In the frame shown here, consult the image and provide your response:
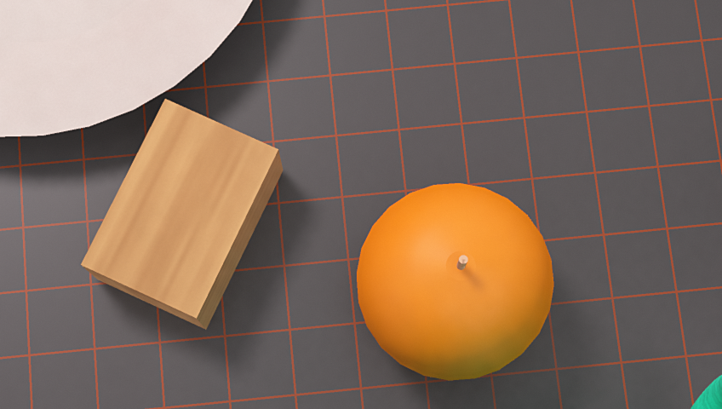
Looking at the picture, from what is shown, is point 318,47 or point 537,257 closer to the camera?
point 537,257

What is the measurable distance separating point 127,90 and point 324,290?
0.298ft

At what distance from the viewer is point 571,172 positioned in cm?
46.3

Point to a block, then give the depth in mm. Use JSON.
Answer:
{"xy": [184, 214], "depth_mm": 432}

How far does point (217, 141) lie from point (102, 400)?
92 millimetres

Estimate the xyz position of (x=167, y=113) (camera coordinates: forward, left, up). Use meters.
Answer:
(0.438, 0.061, 0.029)

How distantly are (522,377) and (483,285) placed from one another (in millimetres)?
61

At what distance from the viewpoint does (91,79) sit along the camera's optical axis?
1.493 ft

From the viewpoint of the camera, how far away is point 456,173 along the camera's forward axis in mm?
463

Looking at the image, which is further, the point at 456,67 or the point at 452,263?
the point at 456,67

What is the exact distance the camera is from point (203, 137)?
17.20 inches

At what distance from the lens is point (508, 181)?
0.462 metres

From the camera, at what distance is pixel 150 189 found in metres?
0.433

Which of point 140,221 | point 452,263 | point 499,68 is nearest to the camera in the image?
point 452,263

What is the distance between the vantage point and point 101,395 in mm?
447

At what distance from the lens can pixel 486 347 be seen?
405mm

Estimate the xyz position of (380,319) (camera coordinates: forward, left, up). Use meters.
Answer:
(0.411, -0.006, -0.034)

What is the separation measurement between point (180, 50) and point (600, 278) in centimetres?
15.6
